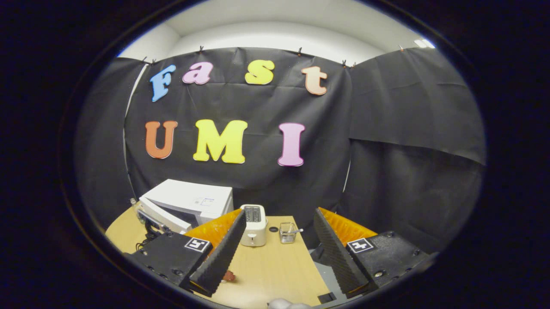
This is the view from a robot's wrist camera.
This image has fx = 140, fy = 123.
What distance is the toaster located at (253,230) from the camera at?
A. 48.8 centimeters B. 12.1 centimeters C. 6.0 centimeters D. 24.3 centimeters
A.
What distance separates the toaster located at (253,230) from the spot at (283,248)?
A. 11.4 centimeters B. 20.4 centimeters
B.
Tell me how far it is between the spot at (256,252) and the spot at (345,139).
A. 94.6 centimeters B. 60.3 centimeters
A.
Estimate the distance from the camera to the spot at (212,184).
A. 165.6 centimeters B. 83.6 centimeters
B.
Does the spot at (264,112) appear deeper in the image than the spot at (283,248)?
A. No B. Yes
B.
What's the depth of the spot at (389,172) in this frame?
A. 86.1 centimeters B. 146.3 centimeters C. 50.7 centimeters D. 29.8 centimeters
C.
